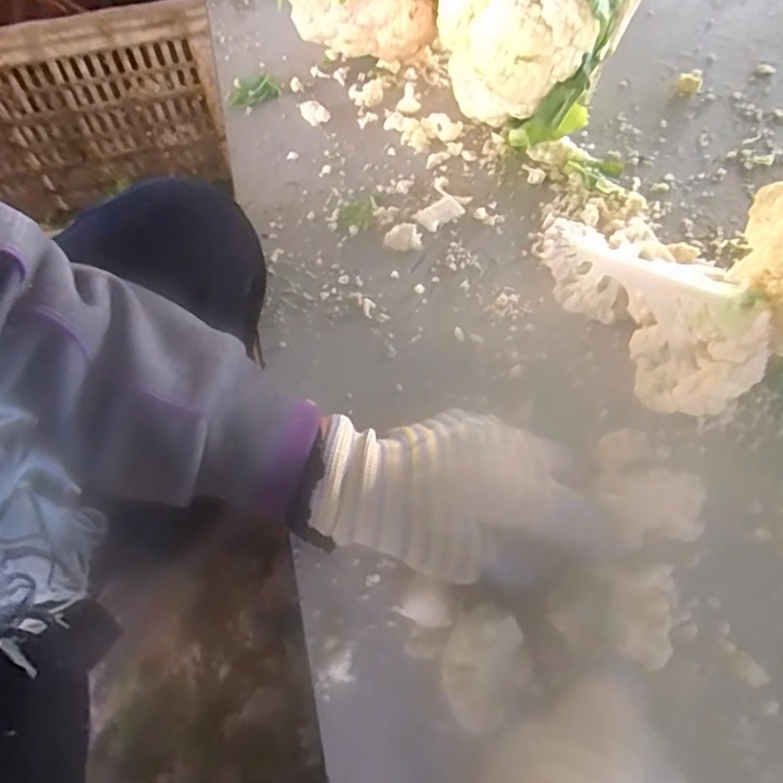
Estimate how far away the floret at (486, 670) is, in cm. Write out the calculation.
Edges: (483, 604), (483, 736)
True size ~ 5.8 cm
Size in pixels = 736 - 604 = 132 px
Focal length ~ 620 px
Depth = focal length * true size / size in pixels = 620 * 5.8 / 132 = 27.2 cm
